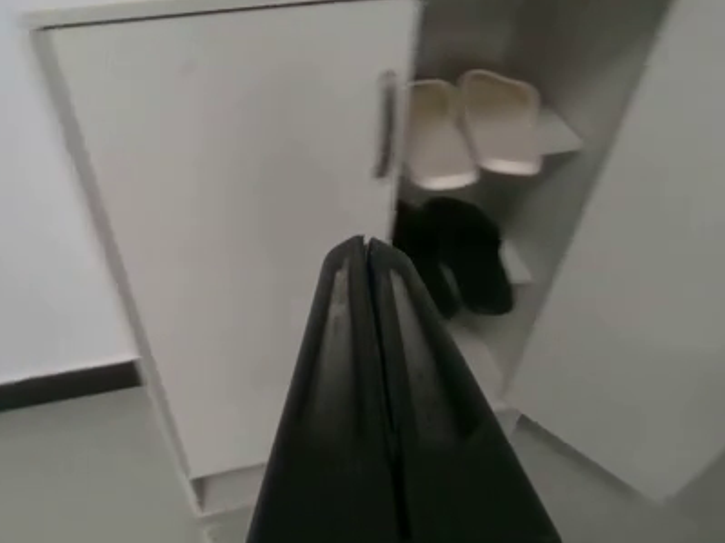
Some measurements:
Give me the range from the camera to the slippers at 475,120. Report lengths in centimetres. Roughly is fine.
Looks like 58 cm.
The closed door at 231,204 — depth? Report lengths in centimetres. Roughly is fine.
44 cm from the camera.
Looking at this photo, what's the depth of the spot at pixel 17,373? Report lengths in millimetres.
Roughly 859 mm from the viewpoint.
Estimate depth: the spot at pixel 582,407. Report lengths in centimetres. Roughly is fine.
The camera is 74 cm from the spot at pixel 582,407.
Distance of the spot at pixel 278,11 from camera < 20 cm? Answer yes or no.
No.
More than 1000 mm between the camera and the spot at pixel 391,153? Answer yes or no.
No.
